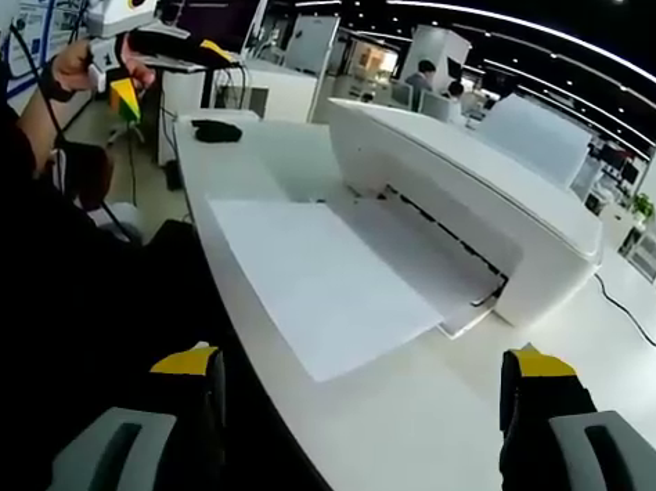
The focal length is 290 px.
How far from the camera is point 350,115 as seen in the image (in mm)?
368

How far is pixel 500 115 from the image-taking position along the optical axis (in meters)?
0.475

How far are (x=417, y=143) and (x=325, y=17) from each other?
2.806 m

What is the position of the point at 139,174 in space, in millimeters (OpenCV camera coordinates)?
(-1355, -458, 1710)

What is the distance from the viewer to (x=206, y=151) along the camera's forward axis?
490 millimetres

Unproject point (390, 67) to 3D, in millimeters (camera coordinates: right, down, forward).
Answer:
(1060, -3188, 4421)

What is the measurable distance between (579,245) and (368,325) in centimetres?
19.1

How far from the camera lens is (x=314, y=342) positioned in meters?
0.202

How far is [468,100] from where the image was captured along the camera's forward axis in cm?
317.8

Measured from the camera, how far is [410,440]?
0.177 m

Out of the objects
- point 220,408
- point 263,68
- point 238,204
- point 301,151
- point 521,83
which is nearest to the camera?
point 220,408

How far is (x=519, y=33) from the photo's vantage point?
2990mm

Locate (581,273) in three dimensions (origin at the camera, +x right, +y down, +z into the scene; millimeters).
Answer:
(214, 30, 178)

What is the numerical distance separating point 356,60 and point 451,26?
1966mm

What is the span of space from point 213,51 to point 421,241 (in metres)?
0.377

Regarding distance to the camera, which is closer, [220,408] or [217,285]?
[220,408]

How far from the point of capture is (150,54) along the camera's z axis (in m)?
0.258

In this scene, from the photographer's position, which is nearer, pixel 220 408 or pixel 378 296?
pixel 220 408

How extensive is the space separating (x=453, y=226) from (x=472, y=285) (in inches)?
3.64

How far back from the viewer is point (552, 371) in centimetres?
7.0

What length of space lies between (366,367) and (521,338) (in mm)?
206

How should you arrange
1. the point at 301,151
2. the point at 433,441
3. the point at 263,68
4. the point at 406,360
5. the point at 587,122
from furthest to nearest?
the point at 587,122
the point at 263,68
the point at 301,151
the point at 406,360
the point at 433,441

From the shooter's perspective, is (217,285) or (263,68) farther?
(263,68)
